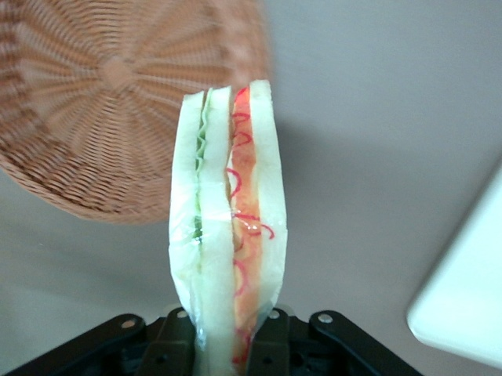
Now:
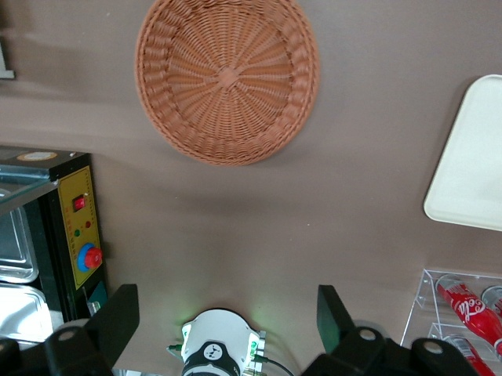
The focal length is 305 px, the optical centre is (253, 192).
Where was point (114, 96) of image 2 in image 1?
out of view
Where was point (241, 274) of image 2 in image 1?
hidden
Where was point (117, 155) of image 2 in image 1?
out of view
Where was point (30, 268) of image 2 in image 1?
out of view
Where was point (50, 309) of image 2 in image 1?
out of view
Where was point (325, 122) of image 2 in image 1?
hidden
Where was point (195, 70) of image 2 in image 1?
[62, 52]
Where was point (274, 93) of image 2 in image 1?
hidden
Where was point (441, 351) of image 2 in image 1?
on the gripper
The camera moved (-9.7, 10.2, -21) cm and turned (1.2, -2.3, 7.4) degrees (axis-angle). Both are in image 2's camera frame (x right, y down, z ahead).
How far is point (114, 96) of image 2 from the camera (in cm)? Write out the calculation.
Same point in image 1: out of view, so can't triangulate
Depth by eye ≈ 56.3 cm
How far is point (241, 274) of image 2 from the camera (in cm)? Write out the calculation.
Same point in image 1: hidden, so can't triangulate
Depth by eye ≈ 68.0 cm
